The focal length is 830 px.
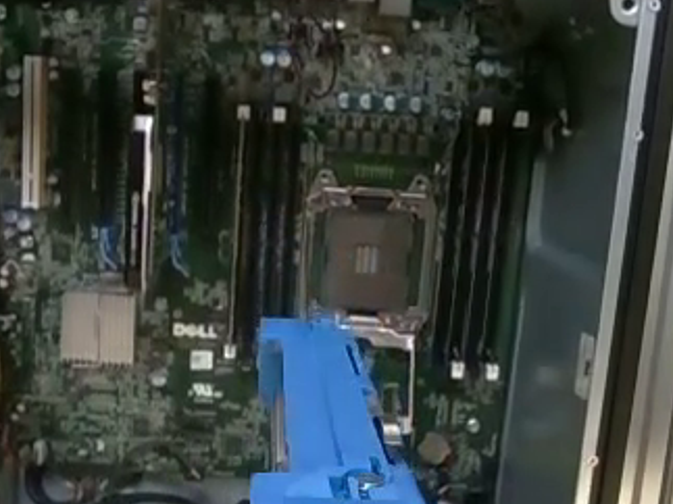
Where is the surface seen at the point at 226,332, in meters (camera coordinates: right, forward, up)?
(-0.067, 0.494, -0.049)

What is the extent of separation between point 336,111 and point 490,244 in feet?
0.395

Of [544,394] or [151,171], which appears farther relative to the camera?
[544,394]

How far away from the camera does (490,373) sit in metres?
0.496

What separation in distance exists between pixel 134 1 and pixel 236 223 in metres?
0.140

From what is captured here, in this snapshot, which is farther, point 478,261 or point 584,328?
point 478,261

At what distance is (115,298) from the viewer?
484 millimetres

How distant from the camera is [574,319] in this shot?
415 millimetres

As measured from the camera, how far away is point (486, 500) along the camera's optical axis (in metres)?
0.529

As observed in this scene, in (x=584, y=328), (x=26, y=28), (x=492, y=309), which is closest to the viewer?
(x=584, y=328)

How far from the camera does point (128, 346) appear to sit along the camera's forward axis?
487 millimetres

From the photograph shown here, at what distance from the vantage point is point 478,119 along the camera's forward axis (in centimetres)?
47.8

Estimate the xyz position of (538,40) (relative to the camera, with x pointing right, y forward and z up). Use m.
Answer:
(0.113, 0.482, 0.119)

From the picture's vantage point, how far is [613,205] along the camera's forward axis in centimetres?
35.7

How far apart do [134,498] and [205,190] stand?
0.652 feet

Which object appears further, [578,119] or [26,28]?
[26,28]

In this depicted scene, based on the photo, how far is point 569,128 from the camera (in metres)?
0.442

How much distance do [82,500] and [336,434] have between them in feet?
1.275

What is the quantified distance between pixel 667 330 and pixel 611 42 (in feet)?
0.778

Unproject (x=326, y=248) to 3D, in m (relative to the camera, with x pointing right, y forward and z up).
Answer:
(-0.007, 0.490, 0.001)

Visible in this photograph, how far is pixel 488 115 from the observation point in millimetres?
472

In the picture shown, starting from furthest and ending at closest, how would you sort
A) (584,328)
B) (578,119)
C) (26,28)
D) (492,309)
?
(492,309), (26,28), (578,119), (584,328)

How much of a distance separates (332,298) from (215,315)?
71 mm
